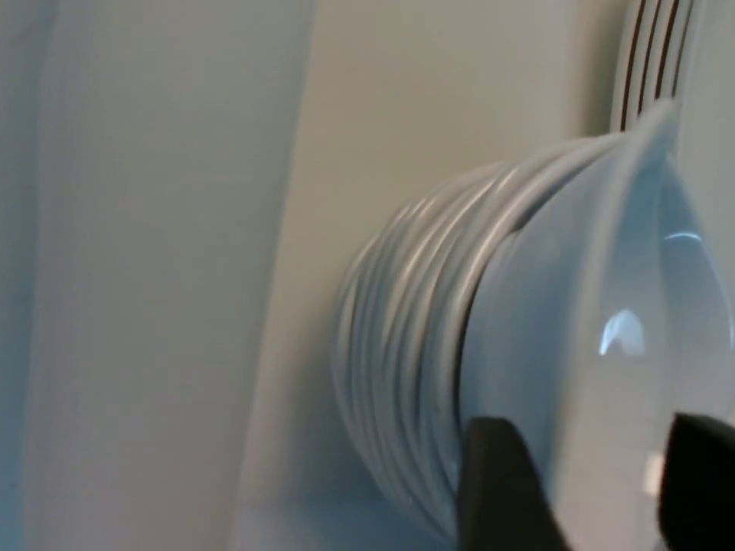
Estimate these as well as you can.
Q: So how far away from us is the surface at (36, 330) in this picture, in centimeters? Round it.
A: Estimated at 21 centimeters.
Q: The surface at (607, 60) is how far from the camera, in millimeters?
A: It's roughly 317 millimeters from the lens.
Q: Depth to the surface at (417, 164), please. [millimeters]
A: 274 millimeters or so.
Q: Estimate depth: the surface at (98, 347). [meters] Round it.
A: Roughly 0.22 meters from the viewpoint.
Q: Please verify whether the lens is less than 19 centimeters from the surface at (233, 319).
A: Nope
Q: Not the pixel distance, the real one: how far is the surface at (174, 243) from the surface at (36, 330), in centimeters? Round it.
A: 5 centimeters
